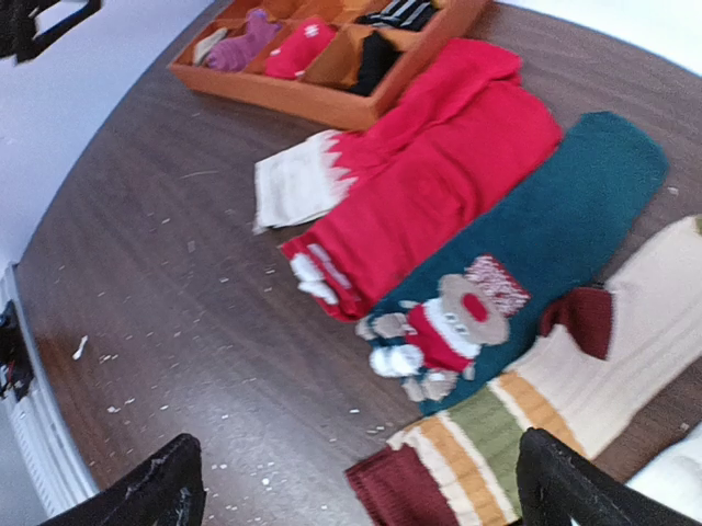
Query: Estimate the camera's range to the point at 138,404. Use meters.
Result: ~0.297 m.
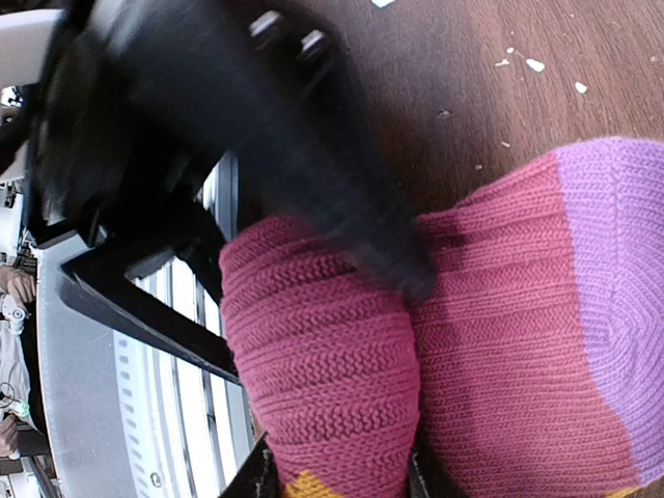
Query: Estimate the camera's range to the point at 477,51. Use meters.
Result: ~0.093 m.
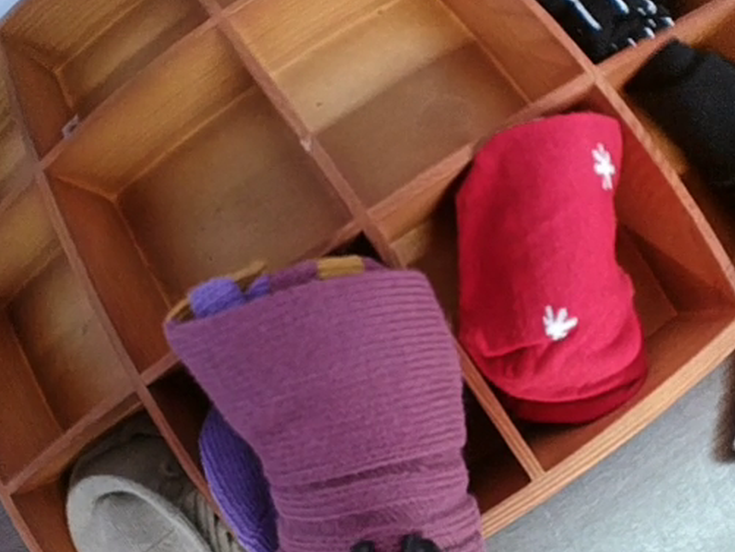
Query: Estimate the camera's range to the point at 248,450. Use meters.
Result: ~0.129 m.
